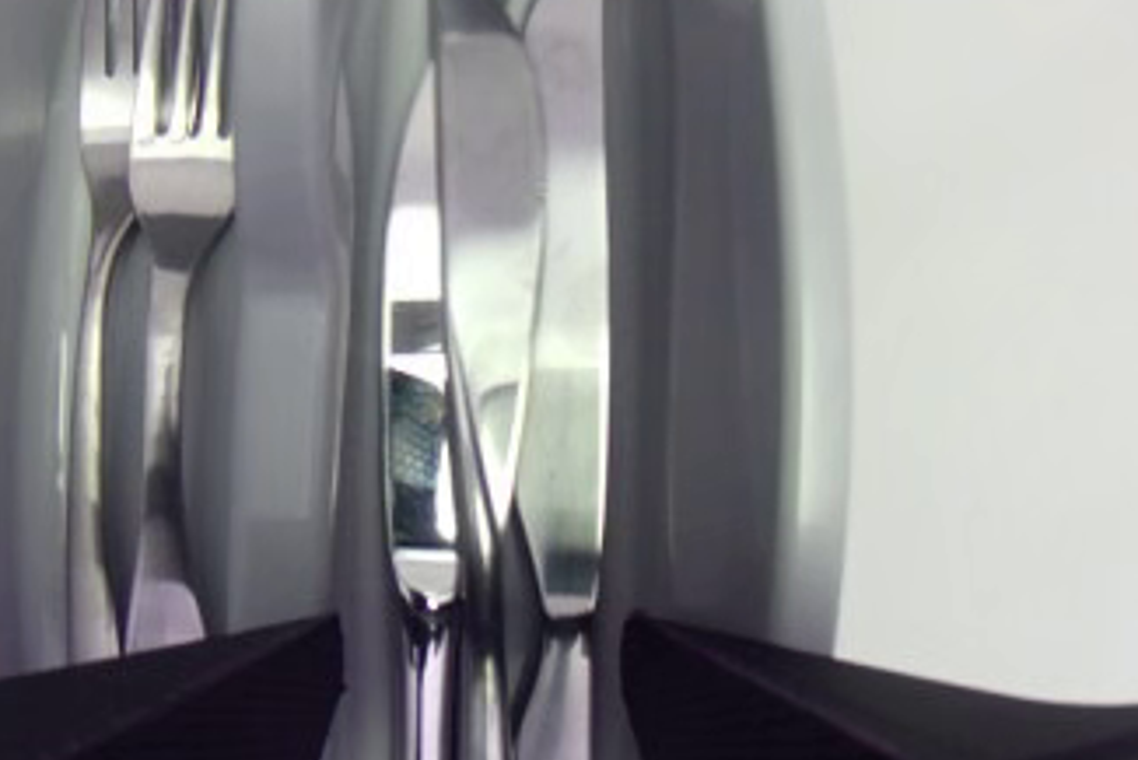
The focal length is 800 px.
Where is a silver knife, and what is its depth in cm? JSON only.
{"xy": [565, 436], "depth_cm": 12.7}
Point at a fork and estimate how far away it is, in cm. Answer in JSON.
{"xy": [183, 134], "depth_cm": 12.4}
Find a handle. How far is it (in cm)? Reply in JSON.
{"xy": [558, 723], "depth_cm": 12.5}
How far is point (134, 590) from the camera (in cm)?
12.7
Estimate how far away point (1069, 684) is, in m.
0.14
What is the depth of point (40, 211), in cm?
12.4
